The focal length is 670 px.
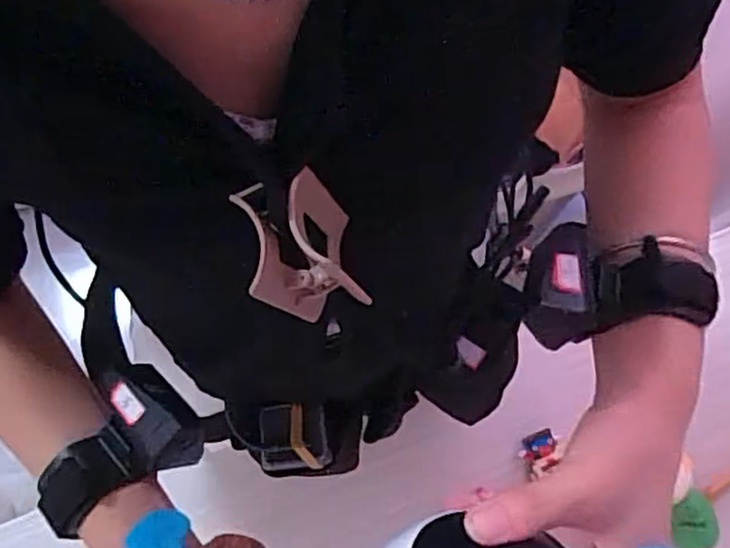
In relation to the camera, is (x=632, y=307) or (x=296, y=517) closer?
(x=632, y=307)

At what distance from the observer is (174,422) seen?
1.130ft

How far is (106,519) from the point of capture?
33.3 centimetres

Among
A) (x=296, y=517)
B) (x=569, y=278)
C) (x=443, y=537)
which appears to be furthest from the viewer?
(x=296, y=517)

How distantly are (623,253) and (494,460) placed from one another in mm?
338

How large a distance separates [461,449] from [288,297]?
0.430m

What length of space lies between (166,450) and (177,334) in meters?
0.139

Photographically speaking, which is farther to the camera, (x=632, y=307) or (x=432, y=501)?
(x=432, y=501)

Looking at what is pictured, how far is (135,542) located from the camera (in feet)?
1.030

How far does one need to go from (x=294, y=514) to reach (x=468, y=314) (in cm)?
26.2

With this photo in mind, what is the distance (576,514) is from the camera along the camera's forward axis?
0.278 m

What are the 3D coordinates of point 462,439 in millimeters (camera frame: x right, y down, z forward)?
(90, 157, 665)

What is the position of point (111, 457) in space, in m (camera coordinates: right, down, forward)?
(-0.137, 0.098, 0.354)

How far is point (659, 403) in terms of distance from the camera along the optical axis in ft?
1.073

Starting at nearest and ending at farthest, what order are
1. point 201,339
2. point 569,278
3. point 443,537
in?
point 443,537 < point 569,278 < point 201,339

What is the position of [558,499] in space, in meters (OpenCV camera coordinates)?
(0.075, 0.088, 0.280)

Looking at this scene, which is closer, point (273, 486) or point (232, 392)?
point (232, 392)

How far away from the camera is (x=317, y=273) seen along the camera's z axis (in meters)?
0.275

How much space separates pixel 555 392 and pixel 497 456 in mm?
81

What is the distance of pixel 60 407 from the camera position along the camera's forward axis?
370 mm

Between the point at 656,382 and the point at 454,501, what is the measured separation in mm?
349

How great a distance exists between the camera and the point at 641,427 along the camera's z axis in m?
0.318

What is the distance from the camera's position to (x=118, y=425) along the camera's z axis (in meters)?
0.356
